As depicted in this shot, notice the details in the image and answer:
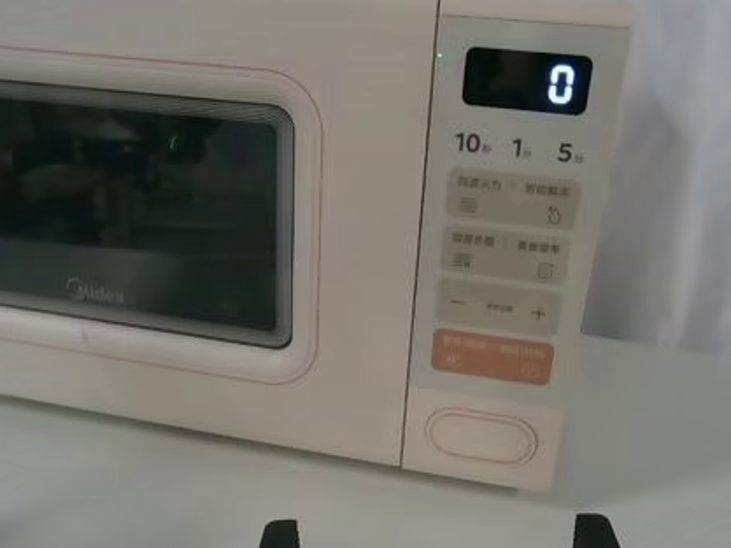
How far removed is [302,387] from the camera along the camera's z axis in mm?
368

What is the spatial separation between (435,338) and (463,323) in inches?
0.65

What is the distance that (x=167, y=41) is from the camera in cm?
32.3

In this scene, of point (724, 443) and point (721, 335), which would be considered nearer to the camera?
point (724, 443)

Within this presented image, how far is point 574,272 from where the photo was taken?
0.311m

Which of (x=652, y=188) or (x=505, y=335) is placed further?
(x=652, y=188)

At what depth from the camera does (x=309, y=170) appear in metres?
0.330

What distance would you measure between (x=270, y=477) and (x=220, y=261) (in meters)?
0.121

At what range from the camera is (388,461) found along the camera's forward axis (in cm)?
36.8

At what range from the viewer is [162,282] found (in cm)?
37.5

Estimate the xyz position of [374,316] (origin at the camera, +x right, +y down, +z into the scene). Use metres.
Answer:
(0.005, 0.021, 0.344)

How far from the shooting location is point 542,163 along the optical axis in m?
0.299

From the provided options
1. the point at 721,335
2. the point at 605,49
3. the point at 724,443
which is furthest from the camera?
the point at 721,335

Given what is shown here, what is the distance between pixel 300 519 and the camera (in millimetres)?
348

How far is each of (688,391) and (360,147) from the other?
0.331 m

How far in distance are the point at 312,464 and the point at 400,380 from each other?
8.2 cm

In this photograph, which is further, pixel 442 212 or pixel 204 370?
pixel 204 370

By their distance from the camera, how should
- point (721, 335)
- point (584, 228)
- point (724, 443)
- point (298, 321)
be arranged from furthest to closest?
point (721, 335) → point (724, 443) → point (298, 321) → point (584, 228)

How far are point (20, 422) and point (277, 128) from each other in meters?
0.243

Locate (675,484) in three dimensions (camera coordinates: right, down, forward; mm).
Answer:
(182, 123, 388)

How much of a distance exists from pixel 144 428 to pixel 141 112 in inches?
7.33

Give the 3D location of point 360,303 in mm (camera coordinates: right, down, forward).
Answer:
(-2, 15, 344)

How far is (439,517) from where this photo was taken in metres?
0.352
